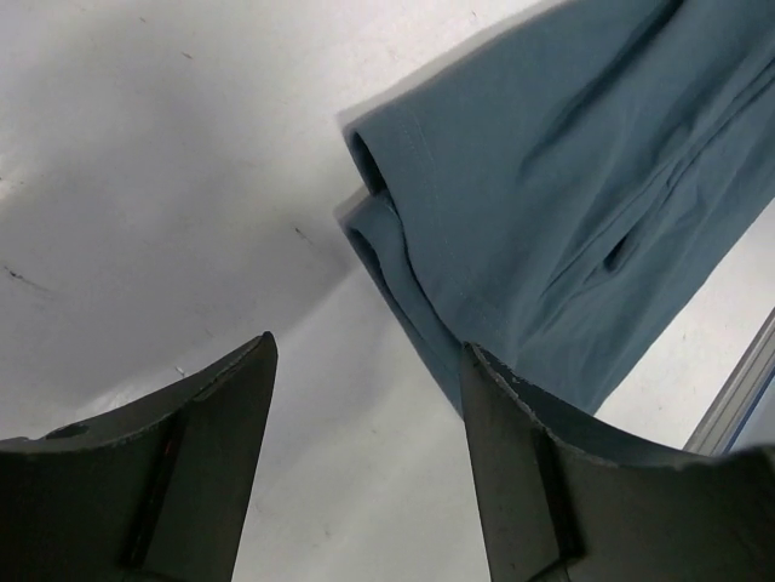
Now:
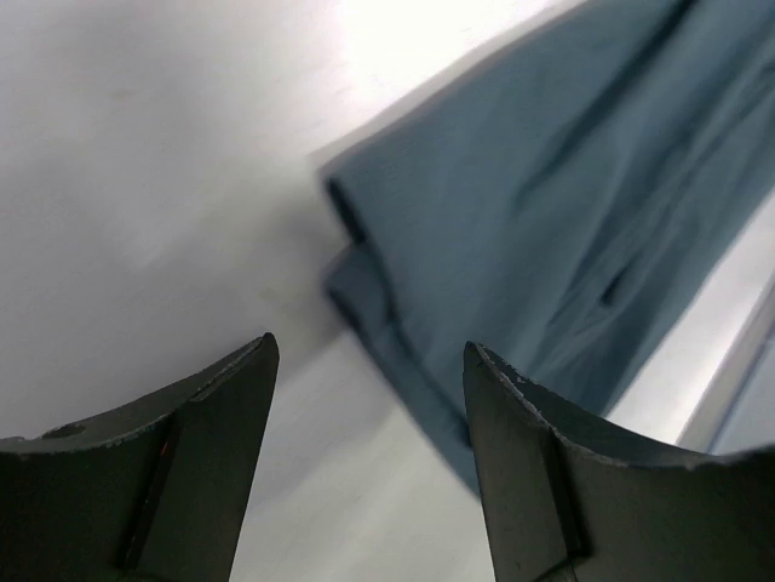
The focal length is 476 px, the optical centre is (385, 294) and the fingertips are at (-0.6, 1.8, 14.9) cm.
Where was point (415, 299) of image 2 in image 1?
[427, 246]
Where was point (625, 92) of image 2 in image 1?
[625, 71]
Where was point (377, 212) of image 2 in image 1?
[394, 165]
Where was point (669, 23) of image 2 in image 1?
[669, 9]
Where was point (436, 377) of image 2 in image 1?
[446, 322]
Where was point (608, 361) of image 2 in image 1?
[612, 326]
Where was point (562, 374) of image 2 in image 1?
[566, 334]
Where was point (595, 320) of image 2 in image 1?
[598, 282]
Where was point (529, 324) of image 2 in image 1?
[531, 276]
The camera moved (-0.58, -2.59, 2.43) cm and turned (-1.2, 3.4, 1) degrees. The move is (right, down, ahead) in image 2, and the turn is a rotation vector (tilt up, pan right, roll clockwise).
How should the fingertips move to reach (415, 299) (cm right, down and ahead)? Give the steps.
Match in image 1: (427, 246)
Lens distortion: small
Without the rotation = (427, 246) rotated by (1.2, -3.4, -1) degrees = (398, 236)
Parallax in y = 236 - 299 = -63 px
Pixels from centre = 236 - 294 = -58 px
Depth = (focal length * move down - pixels from centre * move ahead) / parallax = (476 * (-2.59) - (-58) * 2.43) / (-63) = (-1232.84 - (-140.94)) / (-63) = -1091.9 / (-63) = 17.3 cm
Right of the camera = (x - centre x) * depth / focal length = (415 - 385) * 17.3 / 476 = 1.1 cm
Down from the camera = (y - centre y) * depth / focal length = (299 - 294) * 17.3 / 476 = 0.2 cm
Offset = (right, down, depth) - fingertips = (1.1, 0.2, 17.3) - (-0.6, 1.8, 14.9) = (1.7, -1.6, 2.4) cm
Between the fingers? no
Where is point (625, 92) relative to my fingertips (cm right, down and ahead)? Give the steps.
Match in image 1: (625, 71)
Lens distortion: small
Without the rotation = (625, 71) rotated by (1.2, -3.4, -1) degrees = (589, 61)
Parallax in x = 589 - 625 = -36 px
Pixels from centre = 589 - 385 = 204 px
Depth = (focal length * move right - pixels from centre * move ahead) / parallax = (476 * (-0.58) - 204 * 2.43) / (-36) = (-276.08 - 495.72) / (-36) = -771.8 / (-36) = 21.4 cm
Right of the camera ~ 10.9 cm
Down from the camera ~ -9.2 cm
Offset = (right, down, depth) - fingertips = (10.9, -9.2, 21.4) - (-0.6, 1.8, 14.9) = (11.5, -11.0, 6.5) cm
Between the fingers? no
